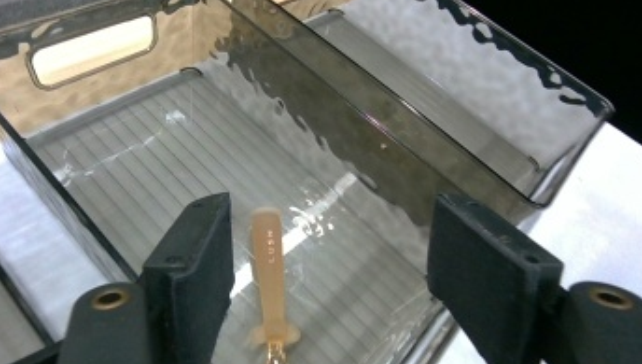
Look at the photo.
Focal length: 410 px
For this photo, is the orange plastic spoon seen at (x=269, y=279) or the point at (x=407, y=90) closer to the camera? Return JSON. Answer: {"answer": "orange plastic spoon seen at (x=269, y=279)"}
